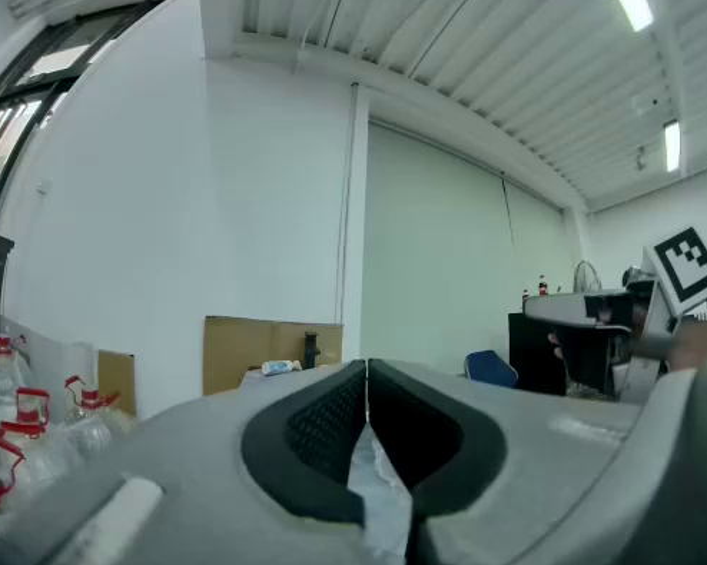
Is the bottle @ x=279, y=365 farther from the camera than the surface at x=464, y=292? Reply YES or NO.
NO
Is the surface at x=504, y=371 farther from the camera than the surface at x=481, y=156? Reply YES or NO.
NO
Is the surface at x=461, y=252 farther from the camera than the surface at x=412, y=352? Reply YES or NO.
YES
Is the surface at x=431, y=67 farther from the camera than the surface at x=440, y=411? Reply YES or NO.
YES
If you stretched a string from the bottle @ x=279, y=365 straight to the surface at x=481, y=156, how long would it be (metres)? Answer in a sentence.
The surface at x=481, y=156 lies at a distance from the bottle @ x=279, y=365 of about 2.52 meters.
